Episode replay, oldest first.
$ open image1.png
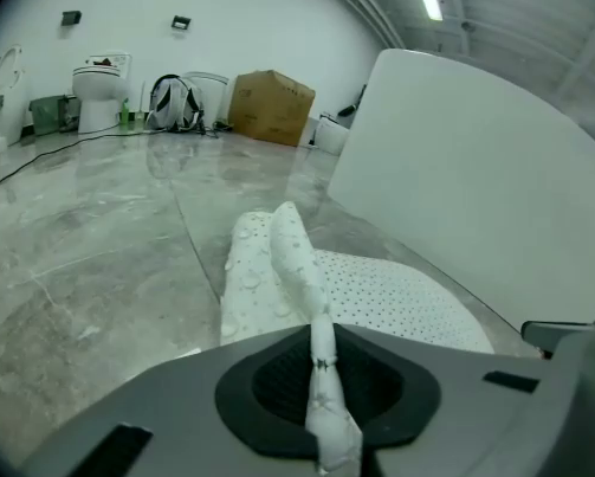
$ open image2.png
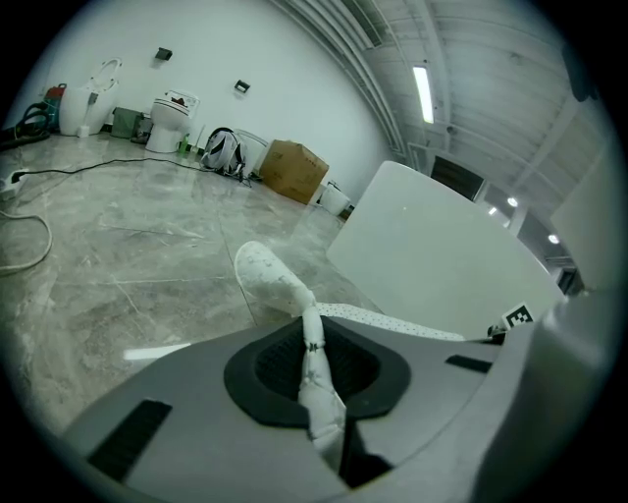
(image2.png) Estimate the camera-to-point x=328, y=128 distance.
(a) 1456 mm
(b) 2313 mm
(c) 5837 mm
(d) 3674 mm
(b)

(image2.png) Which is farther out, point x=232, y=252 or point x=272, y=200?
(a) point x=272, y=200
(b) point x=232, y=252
(a)

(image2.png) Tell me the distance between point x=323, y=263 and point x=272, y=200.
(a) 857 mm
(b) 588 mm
(a)

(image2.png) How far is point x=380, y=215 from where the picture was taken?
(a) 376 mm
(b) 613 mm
(b)

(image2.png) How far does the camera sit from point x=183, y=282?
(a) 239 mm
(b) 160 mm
(a)

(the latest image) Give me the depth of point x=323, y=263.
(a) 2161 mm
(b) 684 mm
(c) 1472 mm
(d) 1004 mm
(b)

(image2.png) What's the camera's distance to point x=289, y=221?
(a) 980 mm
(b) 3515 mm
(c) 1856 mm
(a)

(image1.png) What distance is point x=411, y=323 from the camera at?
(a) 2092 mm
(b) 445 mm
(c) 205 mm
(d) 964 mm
(c)

